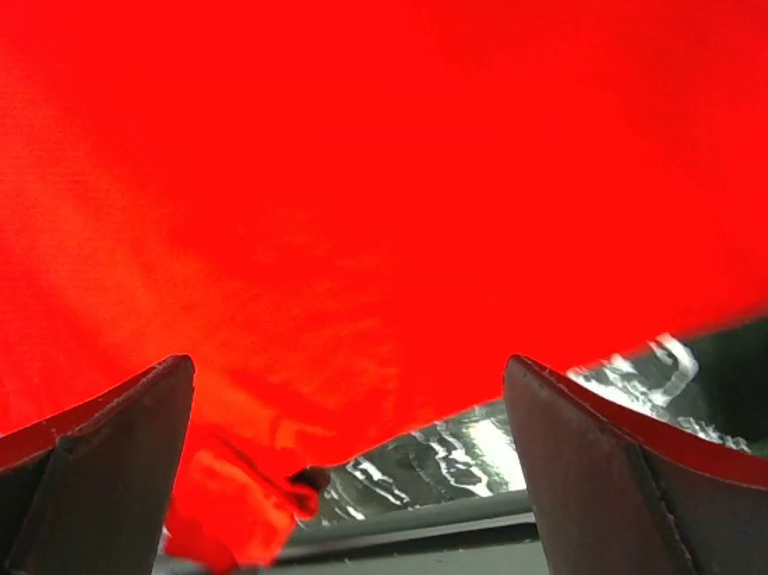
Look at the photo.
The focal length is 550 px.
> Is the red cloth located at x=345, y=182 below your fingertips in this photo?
No.
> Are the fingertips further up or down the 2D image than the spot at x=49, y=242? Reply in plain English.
In the 2D image, the fingertips appear further down.
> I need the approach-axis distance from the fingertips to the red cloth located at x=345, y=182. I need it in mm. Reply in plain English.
For the fingertips to be even with the red cloth located at x=345, y=182, the arm must advance 100 millimeters.
